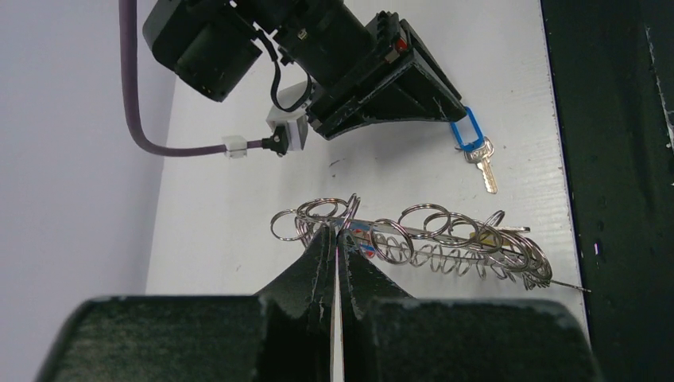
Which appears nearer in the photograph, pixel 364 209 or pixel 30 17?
pixel 364 209

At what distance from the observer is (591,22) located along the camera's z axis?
0.27m

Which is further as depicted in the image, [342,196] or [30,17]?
[30,17]

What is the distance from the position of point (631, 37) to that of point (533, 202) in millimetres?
140

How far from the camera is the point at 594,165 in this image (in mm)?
255

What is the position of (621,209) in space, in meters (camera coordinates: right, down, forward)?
(0.197, 0.011, 0.240)

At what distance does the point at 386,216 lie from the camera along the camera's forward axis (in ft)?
1.18

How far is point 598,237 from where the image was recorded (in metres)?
0.24

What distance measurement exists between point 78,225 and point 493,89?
26.58 inches

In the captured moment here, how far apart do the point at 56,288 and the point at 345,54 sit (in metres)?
0.61

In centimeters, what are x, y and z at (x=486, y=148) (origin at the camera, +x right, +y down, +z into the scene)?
(12.9, -4.1, 30.7)

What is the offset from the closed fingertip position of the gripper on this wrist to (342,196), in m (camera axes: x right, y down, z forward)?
(0.002, -0.016, 0.254)

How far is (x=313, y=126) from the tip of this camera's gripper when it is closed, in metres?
0.16

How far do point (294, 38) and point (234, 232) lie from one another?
0.35m

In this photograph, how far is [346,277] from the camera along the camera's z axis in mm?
90

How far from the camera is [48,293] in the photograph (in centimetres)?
54.8

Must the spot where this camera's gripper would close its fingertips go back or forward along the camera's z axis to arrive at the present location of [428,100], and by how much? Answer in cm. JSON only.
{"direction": "forward", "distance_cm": 13.7}

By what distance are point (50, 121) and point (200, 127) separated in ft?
0.78

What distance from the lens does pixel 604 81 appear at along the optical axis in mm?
261

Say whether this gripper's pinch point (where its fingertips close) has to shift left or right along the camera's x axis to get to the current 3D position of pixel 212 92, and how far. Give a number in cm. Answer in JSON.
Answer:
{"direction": "left", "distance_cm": 9.3}

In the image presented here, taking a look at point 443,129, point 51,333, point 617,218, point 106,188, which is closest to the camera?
point 617,218

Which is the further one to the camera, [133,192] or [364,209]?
[133,192]

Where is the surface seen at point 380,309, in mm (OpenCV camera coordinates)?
(4, 11, 34)

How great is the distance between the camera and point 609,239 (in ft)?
0.79

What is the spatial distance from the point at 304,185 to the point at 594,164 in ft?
1.00

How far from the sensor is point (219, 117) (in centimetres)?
62.3

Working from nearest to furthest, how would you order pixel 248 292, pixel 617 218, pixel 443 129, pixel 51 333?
pixel 617 218 < pixel 443 129 < pixel 248 292 < pixel 51 333
